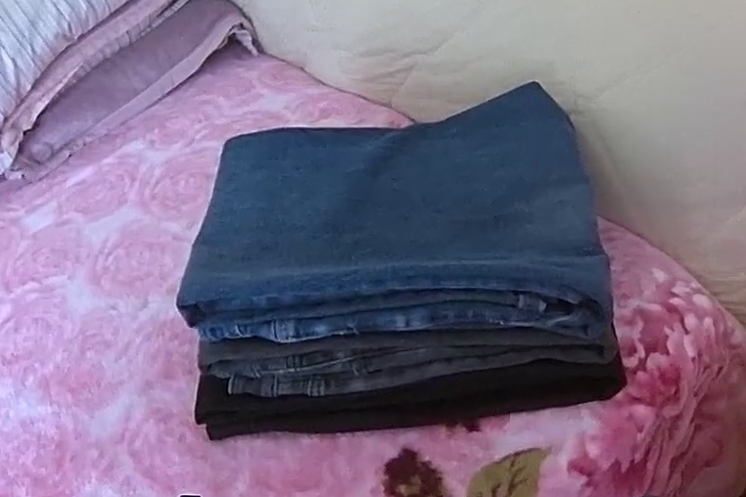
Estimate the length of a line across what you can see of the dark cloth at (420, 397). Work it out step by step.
Actual size ≈ 32.5 cm
Edges: (194, 408), (620, 389)
Apparent size = √((620 - 194)² + (408 - 389)²) = 426 px
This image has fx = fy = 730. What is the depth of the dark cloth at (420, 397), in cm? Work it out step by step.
Distance = focal length · actual size / apparent size = 730 · 32.5 / 426 = 55.7 cm
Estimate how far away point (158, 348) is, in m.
0.66
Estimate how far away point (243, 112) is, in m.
0.93
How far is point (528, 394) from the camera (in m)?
0.52
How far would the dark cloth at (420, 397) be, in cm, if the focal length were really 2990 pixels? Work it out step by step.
Distance = focal length · actual size / apparent size = 2990 · 32.5 / 426 = 228.1 cm
